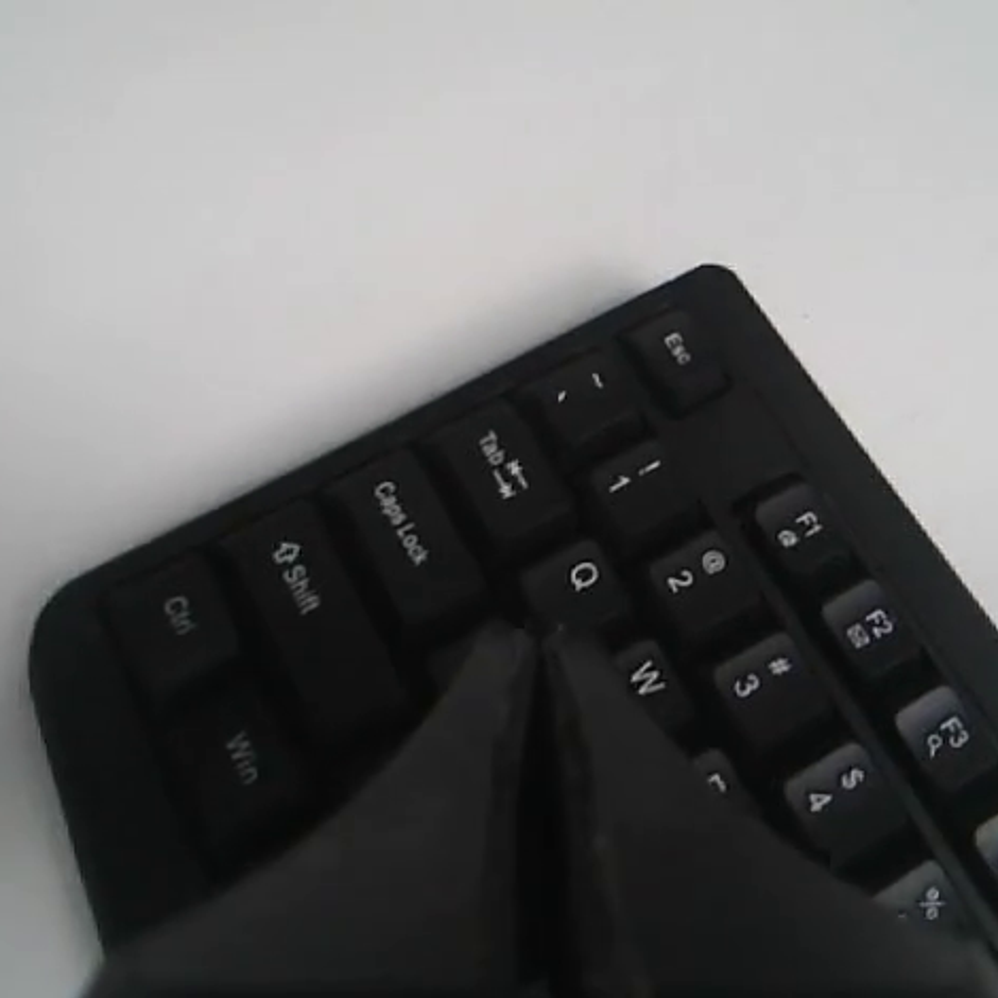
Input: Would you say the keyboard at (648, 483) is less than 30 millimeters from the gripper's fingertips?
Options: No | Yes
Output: No
